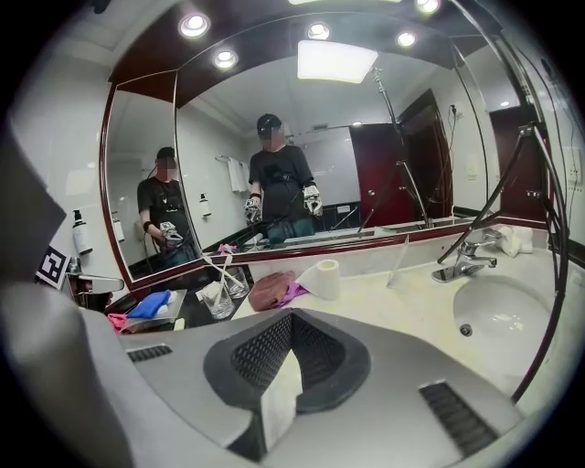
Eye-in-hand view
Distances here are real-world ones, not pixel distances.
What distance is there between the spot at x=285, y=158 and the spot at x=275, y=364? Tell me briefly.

Somewhere around 111.5 centimetres.

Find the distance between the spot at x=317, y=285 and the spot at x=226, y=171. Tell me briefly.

About 140.4 centimetres apart.

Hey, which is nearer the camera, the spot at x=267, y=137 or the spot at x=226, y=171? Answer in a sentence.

It's the spot at x=267, y=137.

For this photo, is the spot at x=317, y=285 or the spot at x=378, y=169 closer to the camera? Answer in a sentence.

The spot at x=317, y=285 is in front.

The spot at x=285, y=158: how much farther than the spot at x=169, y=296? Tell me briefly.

55.2 centimetres.

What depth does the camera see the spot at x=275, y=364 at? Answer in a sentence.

The depth is 7.0 centimetres.

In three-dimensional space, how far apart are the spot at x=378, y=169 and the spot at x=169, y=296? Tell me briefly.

Approximately 214.0 centimetres.

